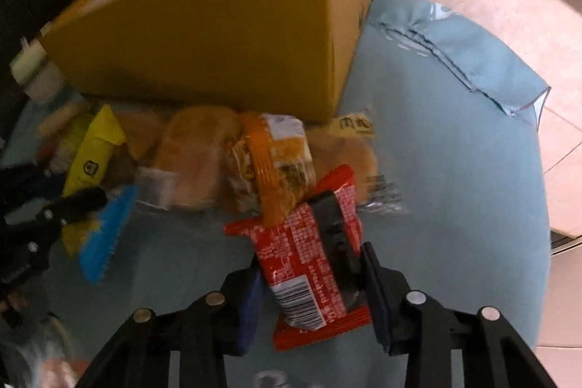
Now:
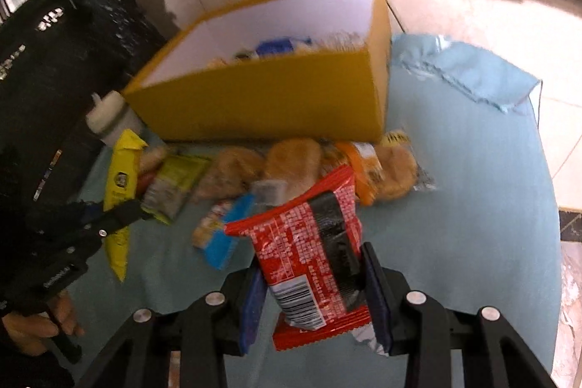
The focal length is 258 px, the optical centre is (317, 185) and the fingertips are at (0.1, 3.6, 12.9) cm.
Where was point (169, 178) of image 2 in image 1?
[72, 143]
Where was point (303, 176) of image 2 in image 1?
[201, 167]
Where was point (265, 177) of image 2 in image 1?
[154, 164]
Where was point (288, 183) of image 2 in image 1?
[181, 176]
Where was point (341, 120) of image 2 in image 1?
[283, 83]
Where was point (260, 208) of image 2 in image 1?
[141, 207]
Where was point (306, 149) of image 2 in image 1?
[215, 125]
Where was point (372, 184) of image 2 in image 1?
[287, 188]
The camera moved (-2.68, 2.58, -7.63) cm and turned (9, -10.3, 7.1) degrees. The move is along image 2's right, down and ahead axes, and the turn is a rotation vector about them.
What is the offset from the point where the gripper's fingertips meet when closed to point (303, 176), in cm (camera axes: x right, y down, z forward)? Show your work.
Match in image 1: (201, 167)
Lens distortion: too large to triangulate
Estimated depth ~ 21.3 cm
Right of the camera = (x - centre x) * depth / focal length = (303 - 317) * 21.3 / 258 = -1.2 cm
Down from the camera = (y - centre y) * depth / focal length = (176 - 185) * 21.3 / 258 = -0.7 cm
From the fingertips = (right, down, depth) - fingertips = (-1.2, -0.7, 21.3) - (0.1, 3.6, 12.9) = (-1.3, -4.3, 8.4) cm
Between the fingers? no
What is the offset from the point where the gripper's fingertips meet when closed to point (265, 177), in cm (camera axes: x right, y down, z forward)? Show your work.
Match in image 1: (154, 164)
Lens distortion: too large to triangulate
Estimated depth ~ 21.8 cm
Right of the camera = (x - centre x) * depth / focal length = (265 - 317) * 21.8 / 258 = -4.4 cm
Down from the camera = (y - centre y) * depth / focal length = (177 - 185) * 21.8 / 258 = -0.7 cm
From the fingertips = (right, down, depth) - fingertips = (-4.4, -0.7, 21.8) - (0.1, 3.6, 12.9) = (-4.5, -4.3, 8.9) cm
Between the fingers? no
